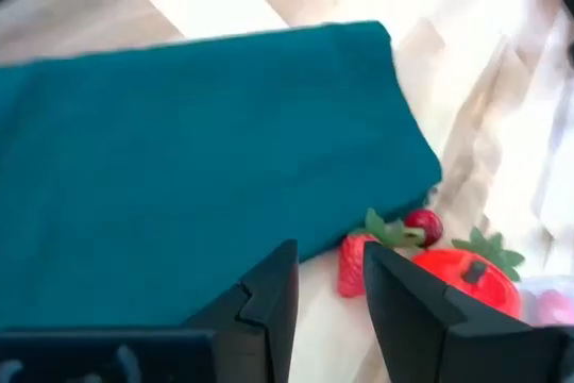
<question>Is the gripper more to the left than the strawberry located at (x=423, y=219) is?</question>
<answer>Yes.</answer>
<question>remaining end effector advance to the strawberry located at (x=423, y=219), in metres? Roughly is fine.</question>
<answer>About 0.09 metres.</answer>
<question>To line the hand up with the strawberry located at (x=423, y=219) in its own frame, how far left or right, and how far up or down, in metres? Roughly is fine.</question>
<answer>0.06 metres right and 0.03 metres down.</answer>
